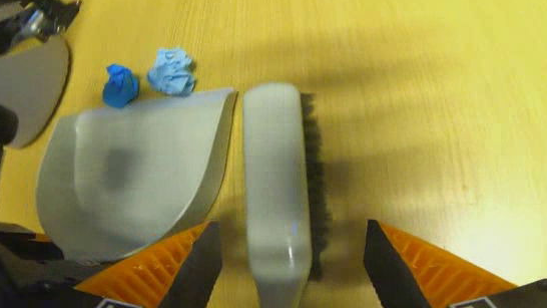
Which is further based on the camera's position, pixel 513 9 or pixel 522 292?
pixel 513 9

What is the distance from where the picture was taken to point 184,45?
283mm

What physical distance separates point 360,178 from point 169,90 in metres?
0.164

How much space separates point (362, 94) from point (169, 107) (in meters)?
0.159

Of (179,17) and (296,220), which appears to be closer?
(296,220)

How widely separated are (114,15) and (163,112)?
8.15 inches

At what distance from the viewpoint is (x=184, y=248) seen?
0.131 metres

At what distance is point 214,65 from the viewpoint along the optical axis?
10.47 inches

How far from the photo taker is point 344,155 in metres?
0.214

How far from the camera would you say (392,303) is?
10.3cm

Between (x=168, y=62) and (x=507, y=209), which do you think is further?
(x=168, y=62)

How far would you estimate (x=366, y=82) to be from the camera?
222 millimetres

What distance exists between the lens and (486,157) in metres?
0.183

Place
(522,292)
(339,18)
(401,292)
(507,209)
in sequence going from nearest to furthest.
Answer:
(522,292) < (401,292) < (507,209) < (339,18)

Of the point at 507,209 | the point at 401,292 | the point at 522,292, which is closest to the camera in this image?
the point at 522,292

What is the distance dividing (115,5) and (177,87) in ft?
0.765

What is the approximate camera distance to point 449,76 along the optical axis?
202 mm

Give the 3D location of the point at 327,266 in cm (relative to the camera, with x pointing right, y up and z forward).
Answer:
(3.4, -8.6, 20.0)

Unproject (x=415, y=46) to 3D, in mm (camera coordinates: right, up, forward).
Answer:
(109, 90, 216)

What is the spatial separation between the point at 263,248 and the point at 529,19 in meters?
0.289

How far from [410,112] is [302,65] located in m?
0.092

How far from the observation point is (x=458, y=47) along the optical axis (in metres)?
0.204

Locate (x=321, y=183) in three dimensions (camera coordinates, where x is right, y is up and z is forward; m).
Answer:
(0.033, -0.023, 0.215)
